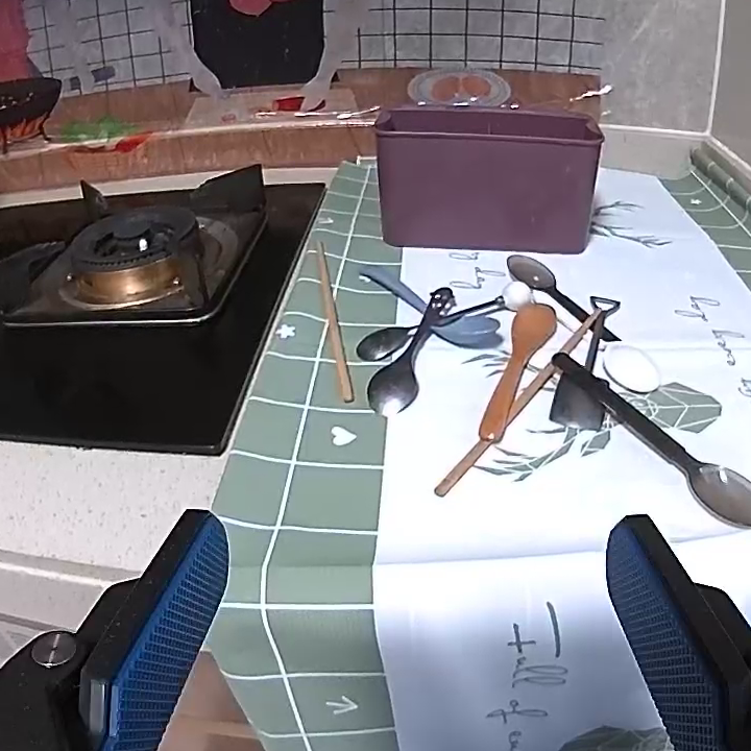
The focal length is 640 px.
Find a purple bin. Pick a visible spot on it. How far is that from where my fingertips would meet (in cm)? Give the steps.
Where the fingertips would meet: at (413, 516), depth ≈ 13.1 cm
Purple bin: at (461, 177), depth ≈ 51.8 cm
Forward = object depth − fingertip depth = 51.8 − 13.1 = 38.7 cm
Right of the fingertips ≈ 3.9 cm
Down from the fingertips ≈ -17.7 cm
Distance = √(forward² + right² + down²) = √(38.7² + 3.9² + (-17.7)²) = 42.7 cm
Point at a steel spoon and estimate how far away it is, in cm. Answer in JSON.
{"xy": [530, 271], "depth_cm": 50.4}
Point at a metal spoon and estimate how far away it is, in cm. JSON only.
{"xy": [727, 492], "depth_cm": 30.4}
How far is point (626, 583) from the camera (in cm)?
10.3
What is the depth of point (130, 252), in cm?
50.2
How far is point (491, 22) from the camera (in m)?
0.659
